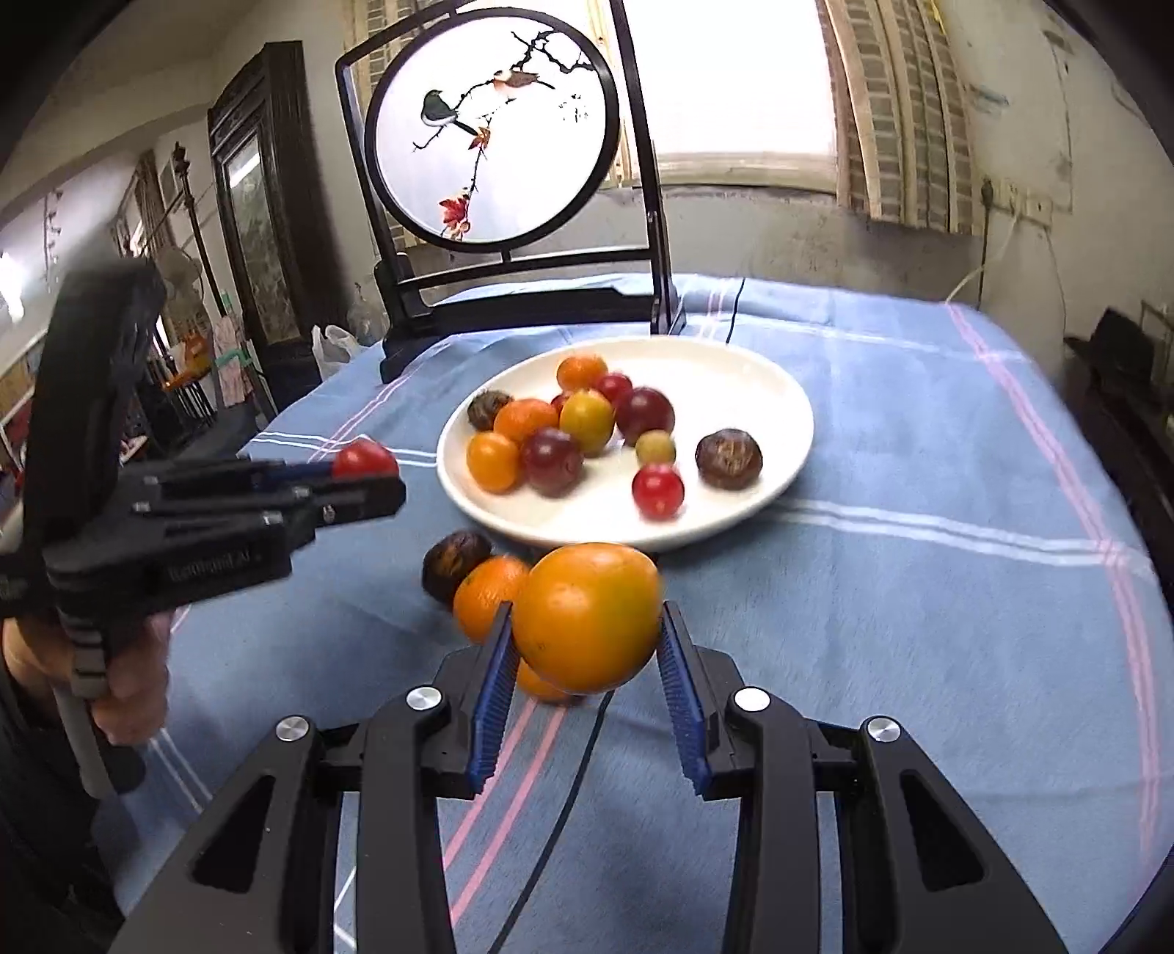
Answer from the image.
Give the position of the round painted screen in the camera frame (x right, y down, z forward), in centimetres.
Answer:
(-9.9, -38.3, 33.8)
